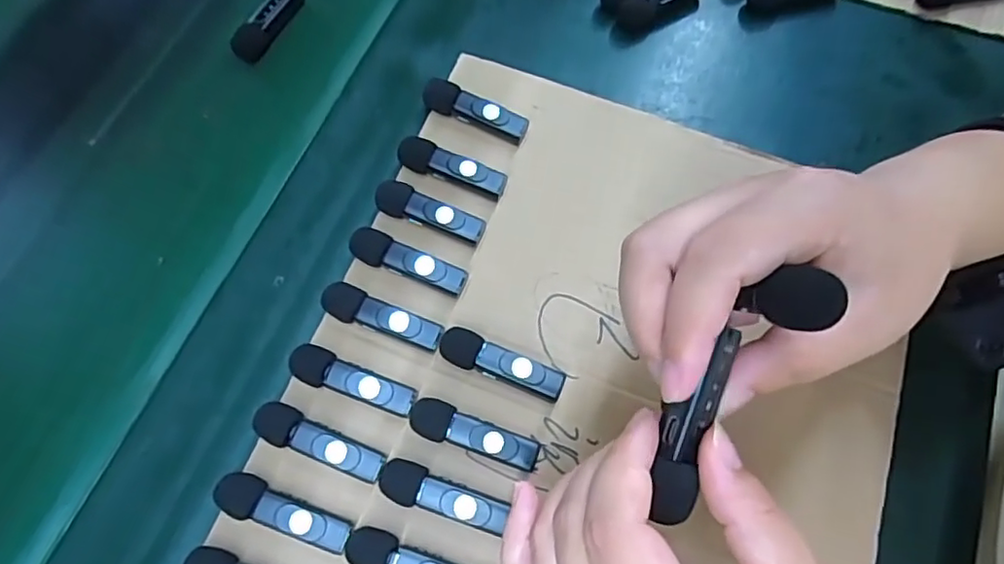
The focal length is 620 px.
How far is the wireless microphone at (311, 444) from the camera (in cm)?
30.0
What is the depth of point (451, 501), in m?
0.284
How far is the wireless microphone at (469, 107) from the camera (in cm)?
37.1
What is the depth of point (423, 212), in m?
0.338
